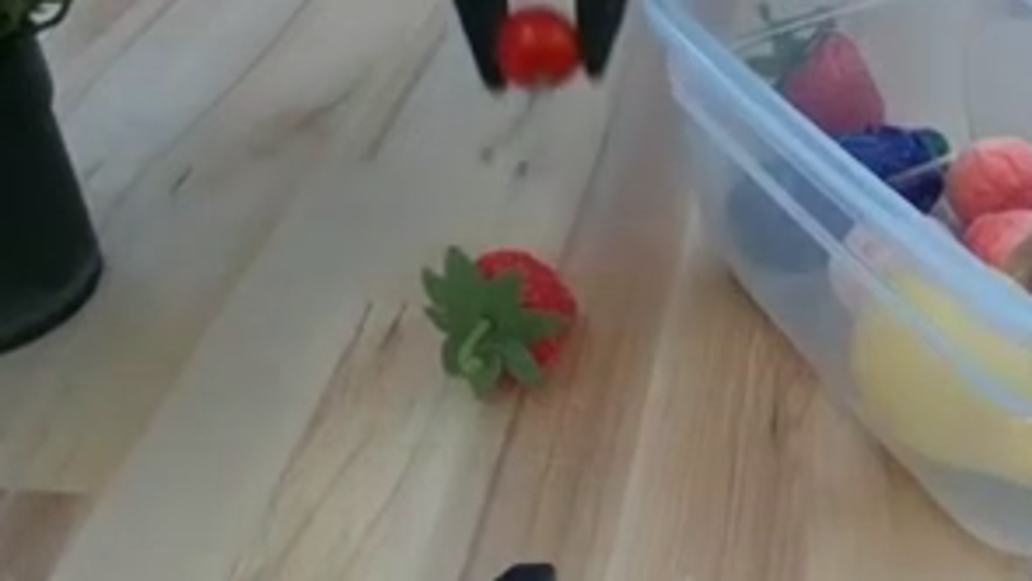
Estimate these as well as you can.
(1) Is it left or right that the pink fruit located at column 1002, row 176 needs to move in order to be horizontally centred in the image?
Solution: Left
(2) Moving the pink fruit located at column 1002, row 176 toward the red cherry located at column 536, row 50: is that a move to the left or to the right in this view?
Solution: Left
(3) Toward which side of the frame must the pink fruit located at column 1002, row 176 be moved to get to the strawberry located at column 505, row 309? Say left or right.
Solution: Left
